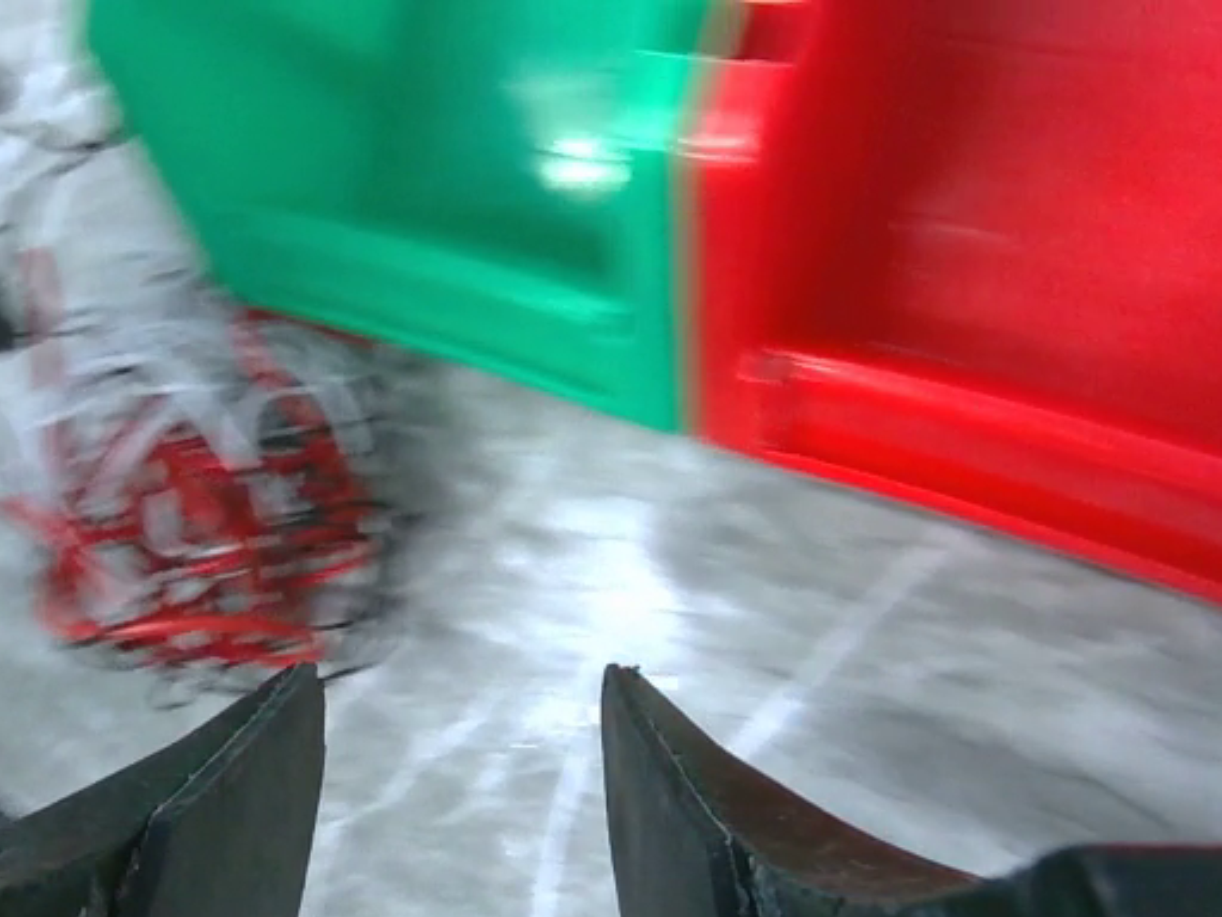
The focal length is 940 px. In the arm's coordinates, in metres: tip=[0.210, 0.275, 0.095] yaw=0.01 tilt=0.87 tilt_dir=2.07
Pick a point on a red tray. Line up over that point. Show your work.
Red tray: pixel (967, 204)
Going straight down, the gripper lands at: (644, 607)
Gap right in the picture ≈ 0.064 m
Gap up in the picture ≈ 0.082 m
Picture right, in the arm's axes = (cos(yaw), sin(yaw)) = (cos(0.01), sin(0.01)) = (1.000, 0.010)
Picture up, in the arm's axes = (-sin(yaw), cos(yaw)) = (-0.010, 1.000)
Move = gap right × picture right + gap up × picture up = 0.064 × (1.000, 0.010) + 0.082 × (-0.010, 1.000) = (0.063, 0.083) m
Target = tip + move = (0.210, 0.275) + (0.063, 0.083) = (0.273, 0.358) m
Length of the move = √(0.063² + 0.083²) = 0.104 m
Lined up before the move (within 0.02 m)? 0.104 ≥ 0.02, so no
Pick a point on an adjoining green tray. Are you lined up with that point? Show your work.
Adjoining green tray: pixel (437, 177)
Going straight down, the gripper lands at: (644, 607)
Gap right in the picture ≈ -0.052 m
Gap up in the picture ≈ 0.102 m
Picture right, in the arm's axes = (cos(yaw), sin(yaw)) = (cos(0.01), sin(0.01)) = (1.000, 0.010)
Picture up, in the arm's axes = (-sin(yaw), cos(yaw)) = (-0.010, 1.000)
Move = gap right × picture right + gap up × picture up = -0.052 × (1.000, 0.010) + 0.102 × (-0.010, 1.000) = (-0.053, 0.101) m
Target = tip + move = (0.210, 0.275) + (-0.053, 0.101) = (0.157, 0.376) m
Length of the move = √((-0.053)² + 0.101²) = 0.114 m
Lined up (within 0.02 m)? 0.114 ≥ 0.02, so no
